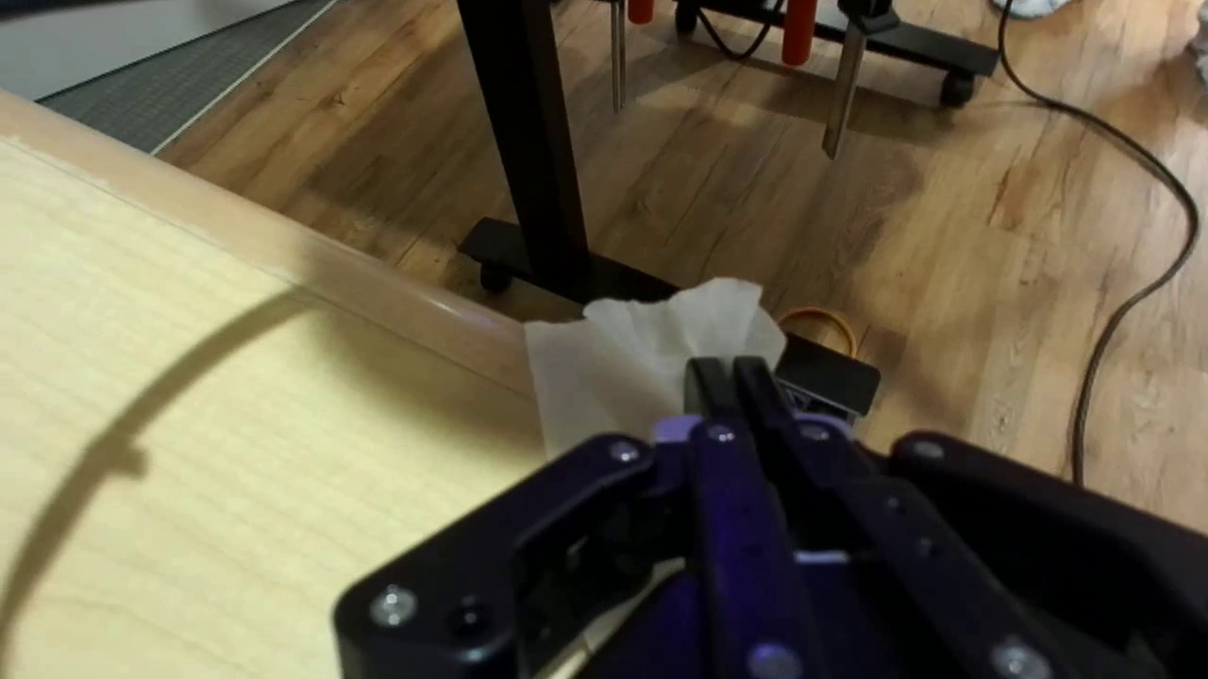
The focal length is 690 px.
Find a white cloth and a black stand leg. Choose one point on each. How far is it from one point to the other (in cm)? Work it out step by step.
White cloth: at (605, 378), depth ≈ 17.9 cm
Black stand leg: at (528, 133), depth ≈ 79.3 cm
Difference in the image plane ≈ 26.4 cm
Depth difference = 79.3 − 17.9 = 61.4 cm
Straight-line distance = √(difference in the image plane² + depth difference²) = √(26.4² + 61.4²) = 66.8 cm
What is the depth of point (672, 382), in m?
0.17
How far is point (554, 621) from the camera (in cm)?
10.7
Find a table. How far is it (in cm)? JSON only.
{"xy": [188, 425], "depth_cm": 19.2}
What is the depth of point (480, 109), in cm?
139.3
